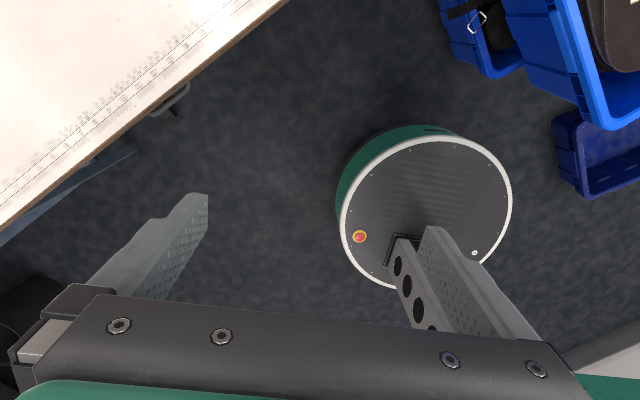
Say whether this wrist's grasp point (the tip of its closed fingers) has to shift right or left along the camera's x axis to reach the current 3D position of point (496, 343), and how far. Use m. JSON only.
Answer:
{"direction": "right", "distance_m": 0.045}

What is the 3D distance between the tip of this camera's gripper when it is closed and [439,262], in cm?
6.1

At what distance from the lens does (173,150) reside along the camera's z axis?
1176mm

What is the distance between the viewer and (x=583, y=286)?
156.2 centimetres

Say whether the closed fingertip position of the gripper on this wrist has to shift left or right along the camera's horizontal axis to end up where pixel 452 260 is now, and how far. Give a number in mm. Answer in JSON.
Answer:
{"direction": "right", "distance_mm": 58}

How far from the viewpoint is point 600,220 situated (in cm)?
140.8

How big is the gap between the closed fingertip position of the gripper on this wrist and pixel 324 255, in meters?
1.261

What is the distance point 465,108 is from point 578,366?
5.084ft

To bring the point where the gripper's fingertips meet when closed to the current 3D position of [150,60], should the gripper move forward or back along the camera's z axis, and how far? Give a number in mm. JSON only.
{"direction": "forward", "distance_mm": 206}

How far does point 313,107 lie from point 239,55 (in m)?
0.299

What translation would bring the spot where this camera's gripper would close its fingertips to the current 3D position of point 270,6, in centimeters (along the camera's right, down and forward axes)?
(-5.4, -23.1, 19.1)

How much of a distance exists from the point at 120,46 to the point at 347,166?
0.831 m

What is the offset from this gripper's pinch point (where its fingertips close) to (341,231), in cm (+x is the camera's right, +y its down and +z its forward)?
(7.2, 9.0, 88.4)

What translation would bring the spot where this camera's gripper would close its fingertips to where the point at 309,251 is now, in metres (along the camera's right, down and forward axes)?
(-0.045, 0.212, 1.227)

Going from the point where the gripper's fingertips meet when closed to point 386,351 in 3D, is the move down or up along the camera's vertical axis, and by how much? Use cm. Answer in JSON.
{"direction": "down", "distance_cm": 2.0}

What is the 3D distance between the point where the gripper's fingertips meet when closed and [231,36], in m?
0.302

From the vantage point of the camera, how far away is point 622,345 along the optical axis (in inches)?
64.23

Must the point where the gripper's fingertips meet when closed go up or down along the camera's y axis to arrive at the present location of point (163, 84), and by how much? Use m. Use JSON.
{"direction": "up", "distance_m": 0.153}

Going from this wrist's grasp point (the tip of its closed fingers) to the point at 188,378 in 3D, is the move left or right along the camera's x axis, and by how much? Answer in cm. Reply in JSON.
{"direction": "left", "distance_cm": 2.3}

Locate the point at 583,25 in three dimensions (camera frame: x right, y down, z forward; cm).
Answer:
(42.4, -28.1, 51.0)
